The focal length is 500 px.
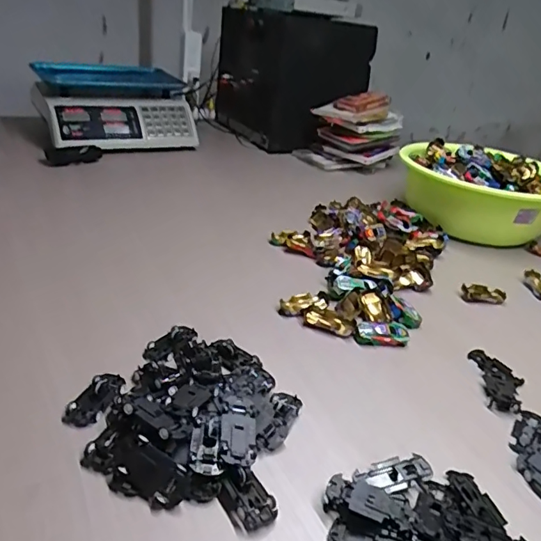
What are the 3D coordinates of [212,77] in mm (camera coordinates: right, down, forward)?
(-166, -553, 1438)

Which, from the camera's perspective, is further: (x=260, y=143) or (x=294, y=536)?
(x=260, y=143)

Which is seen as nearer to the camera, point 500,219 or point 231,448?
point 231,448

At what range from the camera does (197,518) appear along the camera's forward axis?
37.0cm

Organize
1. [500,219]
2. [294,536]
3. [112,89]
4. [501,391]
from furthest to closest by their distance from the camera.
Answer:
[112,89] > [500,219] > [501,391] > [294,536]

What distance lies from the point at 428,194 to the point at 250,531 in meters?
0.687

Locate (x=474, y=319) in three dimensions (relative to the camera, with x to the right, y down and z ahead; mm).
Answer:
(272, 65, 669)

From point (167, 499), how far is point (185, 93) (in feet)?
3.829

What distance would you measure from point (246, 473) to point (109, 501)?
4.23 inches

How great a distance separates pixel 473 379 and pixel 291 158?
0.795 metres

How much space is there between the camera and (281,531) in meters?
0.369

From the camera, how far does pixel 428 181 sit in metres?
0.881

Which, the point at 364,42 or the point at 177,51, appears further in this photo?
the point at 177,51

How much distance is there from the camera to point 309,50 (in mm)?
1129

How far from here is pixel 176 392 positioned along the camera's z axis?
17.86 inches

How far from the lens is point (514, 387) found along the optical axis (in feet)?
1.770

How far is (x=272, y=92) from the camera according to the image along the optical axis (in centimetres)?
122.7

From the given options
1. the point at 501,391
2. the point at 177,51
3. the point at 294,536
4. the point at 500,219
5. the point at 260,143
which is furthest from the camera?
the point at 177,51

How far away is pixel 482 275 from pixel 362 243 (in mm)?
196

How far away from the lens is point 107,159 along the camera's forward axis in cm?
109.6

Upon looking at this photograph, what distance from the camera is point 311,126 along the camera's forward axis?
126.5cm

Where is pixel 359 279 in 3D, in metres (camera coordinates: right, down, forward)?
(0.123, 0.012, 0.692)

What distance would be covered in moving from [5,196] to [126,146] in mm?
324
